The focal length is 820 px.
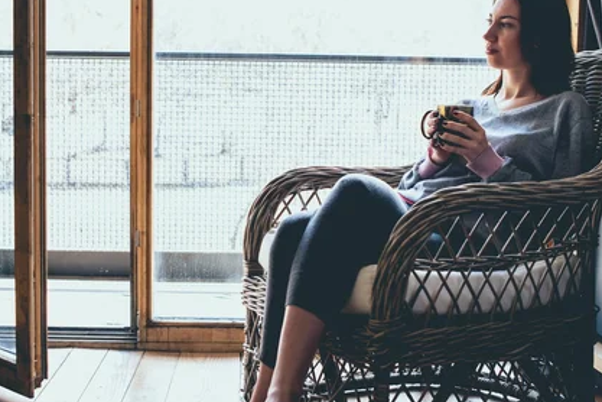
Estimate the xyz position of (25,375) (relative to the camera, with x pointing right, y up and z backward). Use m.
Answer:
(-0.69, -0.43, -2.01)

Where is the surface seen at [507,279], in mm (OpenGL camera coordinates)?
(397, -152, -1605)

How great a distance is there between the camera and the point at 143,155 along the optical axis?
2490 mm

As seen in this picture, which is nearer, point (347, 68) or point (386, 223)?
point (386, 223)

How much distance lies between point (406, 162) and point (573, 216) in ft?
3.13

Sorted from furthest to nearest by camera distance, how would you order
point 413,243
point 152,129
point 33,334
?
point 152,129
point 33,334
point 413,243

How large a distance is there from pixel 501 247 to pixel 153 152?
1243 millimetres

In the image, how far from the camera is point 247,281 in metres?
1.89

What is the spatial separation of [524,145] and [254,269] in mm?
658

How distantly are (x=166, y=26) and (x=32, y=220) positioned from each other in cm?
82

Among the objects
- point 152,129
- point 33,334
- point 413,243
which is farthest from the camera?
point 152,129

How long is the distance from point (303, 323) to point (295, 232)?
222mm

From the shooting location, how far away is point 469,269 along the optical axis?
5.20 ft

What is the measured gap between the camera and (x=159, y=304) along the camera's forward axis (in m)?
2.58

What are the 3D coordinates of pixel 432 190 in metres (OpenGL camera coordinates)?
(0.29, 0.02, -1.86)

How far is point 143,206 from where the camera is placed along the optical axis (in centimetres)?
251

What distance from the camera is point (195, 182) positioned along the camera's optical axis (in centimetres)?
257

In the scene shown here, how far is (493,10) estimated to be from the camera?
1.92 metres

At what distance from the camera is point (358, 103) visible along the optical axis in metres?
2.58

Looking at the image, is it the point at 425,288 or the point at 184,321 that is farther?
the point at 184,321

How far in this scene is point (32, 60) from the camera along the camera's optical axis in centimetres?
194

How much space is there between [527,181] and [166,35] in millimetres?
1292

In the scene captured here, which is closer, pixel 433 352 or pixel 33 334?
pixel 433 352
